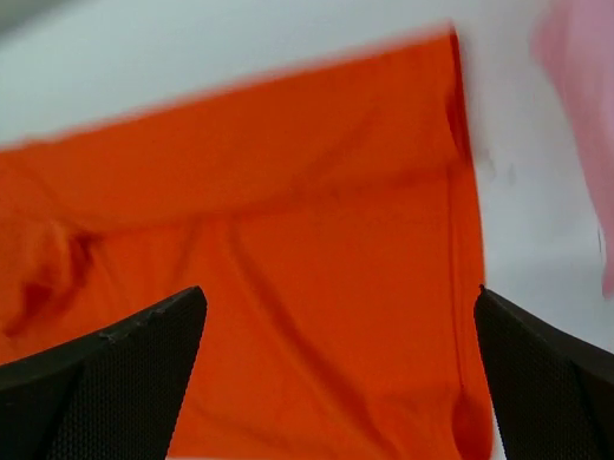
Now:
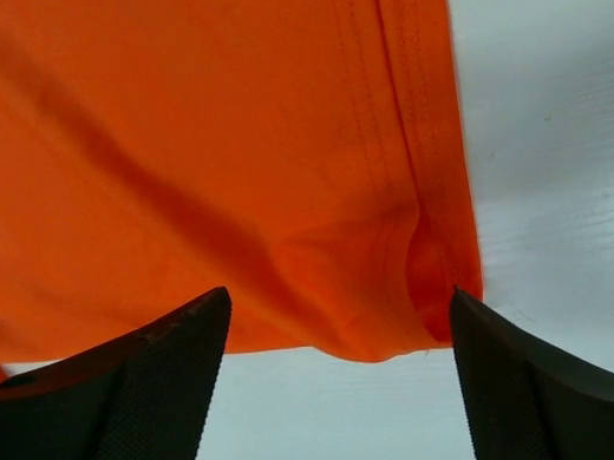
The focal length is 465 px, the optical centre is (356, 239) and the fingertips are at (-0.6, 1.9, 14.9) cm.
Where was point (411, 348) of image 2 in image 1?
out of view
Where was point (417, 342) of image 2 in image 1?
out of view
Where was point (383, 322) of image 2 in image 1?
[434, 456]
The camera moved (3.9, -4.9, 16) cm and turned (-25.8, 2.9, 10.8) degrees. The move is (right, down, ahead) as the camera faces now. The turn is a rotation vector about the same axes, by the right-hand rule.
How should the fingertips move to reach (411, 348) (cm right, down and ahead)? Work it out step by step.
In image 1: out of view, so can't triangulate
Depth by eye ≈ 20.8 cm
Right of the camera = (x − centre x) × depth ÷ focal length = (411 − 356) × 20.8 ÷ 465 = 2.5 cm
Down from the camera = (y − centre y) × depth ÷ focal length = (348 − 239) × 20.8 ÷ 465 = 4.9 cm
From the fingertips = (right, down, depth) − fingertips = (2.5, 4.9, 20.8) − (-0.6, 1.9, 14.9) = (3.1, 3.0, 5.9) cm
If I closed now, would that point be between the fingertips? no
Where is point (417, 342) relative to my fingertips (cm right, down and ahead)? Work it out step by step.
In image 1: out of view, so can't triangulate
Depth by eye ≈ 20.6 cm
Right of the camera = (x − centre x) × depth ÷ focal length = (417 − 356) × 20.6 ÷ 465 = 2.7 cm
Down from the camera = (y − centre y) × depth ÷ focal length = (342 − 239) × 20.6 ÷ 465 = 4.6 cm
From the fingertips = (right, down, depth) − fingertips = (2.7, 4.6, 20.6) − (-0.6, 1.9, 14.9) = (3.3, 2.7, 5.7) cm
If I closed now, would that point be between the fingertips? no
